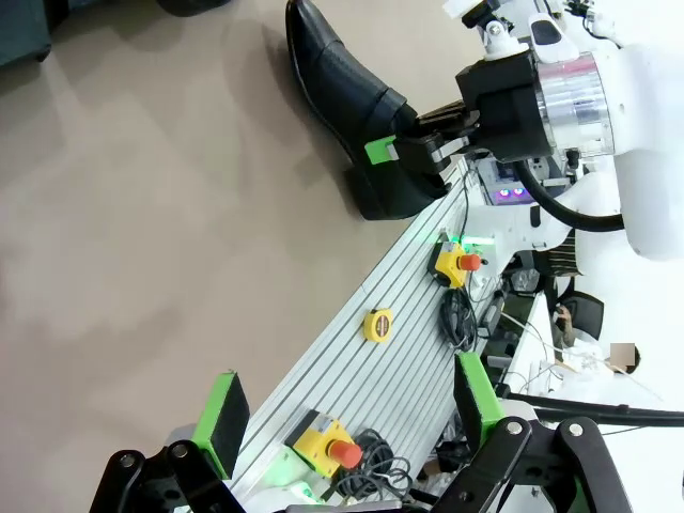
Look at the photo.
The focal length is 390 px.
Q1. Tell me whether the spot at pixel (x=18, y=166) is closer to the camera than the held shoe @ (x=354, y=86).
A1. Yes.

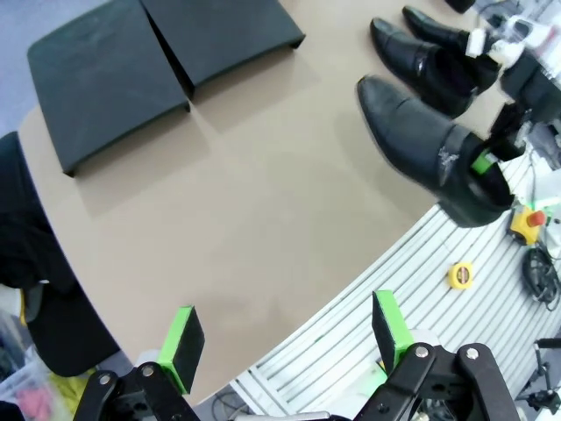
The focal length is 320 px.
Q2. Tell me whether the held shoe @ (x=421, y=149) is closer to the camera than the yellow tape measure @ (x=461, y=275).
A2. Yes.

